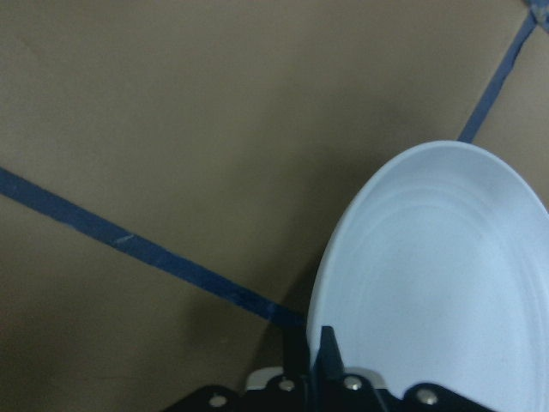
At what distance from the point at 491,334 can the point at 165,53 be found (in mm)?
238

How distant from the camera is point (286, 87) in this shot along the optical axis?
201mm

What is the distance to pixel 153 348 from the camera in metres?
0.20

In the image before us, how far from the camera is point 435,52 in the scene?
0.738 ft

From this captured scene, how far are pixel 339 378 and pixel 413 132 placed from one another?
0.16 metres

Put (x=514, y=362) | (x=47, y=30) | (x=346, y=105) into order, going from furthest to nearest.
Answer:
(x=514, y=362)
(x=346, y=105)
(x=47, y=30)

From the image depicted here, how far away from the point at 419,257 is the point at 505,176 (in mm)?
61

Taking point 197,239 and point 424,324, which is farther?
point 424,324

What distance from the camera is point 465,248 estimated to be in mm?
228

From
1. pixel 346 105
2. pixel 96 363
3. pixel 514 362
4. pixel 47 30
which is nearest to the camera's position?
pixel 47 30

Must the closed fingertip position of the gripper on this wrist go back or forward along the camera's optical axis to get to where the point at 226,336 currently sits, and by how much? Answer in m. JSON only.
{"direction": "forward", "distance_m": 0.046}

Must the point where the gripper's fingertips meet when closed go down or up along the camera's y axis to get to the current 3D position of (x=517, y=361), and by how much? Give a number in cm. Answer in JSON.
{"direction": "down", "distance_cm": 3.6}

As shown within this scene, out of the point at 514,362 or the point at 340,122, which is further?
the point at 514,362

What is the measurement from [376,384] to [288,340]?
37 millimetres

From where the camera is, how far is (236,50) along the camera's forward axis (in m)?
0.19

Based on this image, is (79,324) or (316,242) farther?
(316,242)

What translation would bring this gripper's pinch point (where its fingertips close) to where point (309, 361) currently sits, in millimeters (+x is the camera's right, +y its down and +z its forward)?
(-2, -7, -30)

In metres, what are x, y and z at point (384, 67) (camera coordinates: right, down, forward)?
(0.059, -0.076, 0.216)

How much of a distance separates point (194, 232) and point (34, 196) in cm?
7.0

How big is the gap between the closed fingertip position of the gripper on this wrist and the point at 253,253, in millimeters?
61

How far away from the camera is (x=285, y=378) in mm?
115

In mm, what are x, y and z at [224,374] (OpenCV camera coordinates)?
(-27, 88, 209)

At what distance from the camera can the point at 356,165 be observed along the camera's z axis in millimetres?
218

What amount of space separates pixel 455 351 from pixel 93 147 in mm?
221

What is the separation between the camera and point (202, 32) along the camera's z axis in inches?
7.28

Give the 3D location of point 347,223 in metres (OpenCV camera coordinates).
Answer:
(0.030, 0.007, 0.170)

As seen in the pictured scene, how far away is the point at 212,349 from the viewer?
0.20 metres
